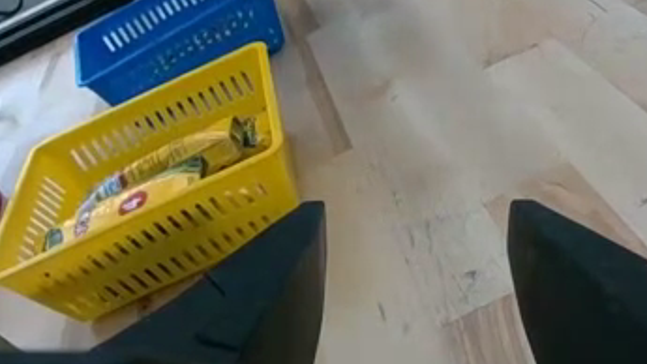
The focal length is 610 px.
left or right from the fingertips to the yellow basket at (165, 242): Left
the yellow basket forward offset from the gripper tips along the approach axis: 15.2 centimetres
